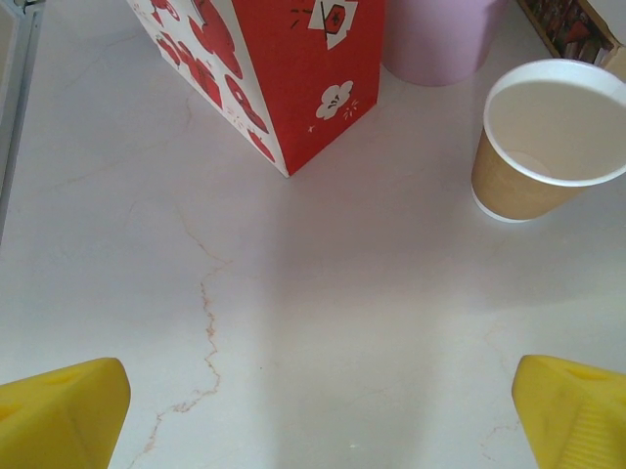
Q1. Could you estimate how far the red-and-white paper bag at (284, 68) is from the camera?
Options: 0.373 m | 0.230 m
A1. 0.230 m

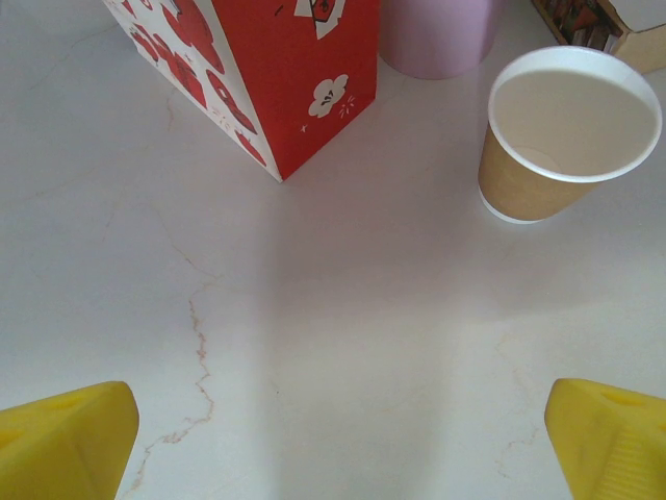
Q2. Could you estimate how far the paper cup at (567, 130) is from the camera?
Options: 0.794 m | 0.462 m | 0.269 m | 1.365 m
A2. 0.269 m

